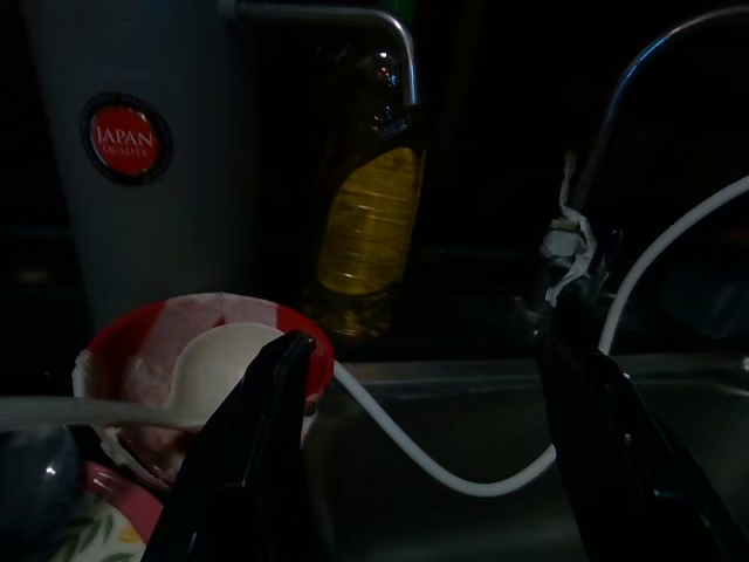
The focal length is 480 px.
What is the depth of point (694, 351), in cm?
54.7
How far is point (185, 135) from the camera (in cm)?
27.2
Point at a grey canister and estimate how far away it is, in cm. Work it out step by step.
Position in the image: (141, 152)
Edges: (57, 165), (252, 121)
Size in the image = √((252 − 57)² + (165 − 121)²) = 200 px
Physical size ≈ 11.9 cm
Depth = focal length × physical size ÷ size in the image = 480 × 11.9 ÷ 200 = 28.6 cm
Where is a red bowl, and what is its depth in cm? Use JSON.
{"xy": [146, 361], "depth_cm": 28.1}
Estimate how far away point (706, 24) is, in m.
0.369
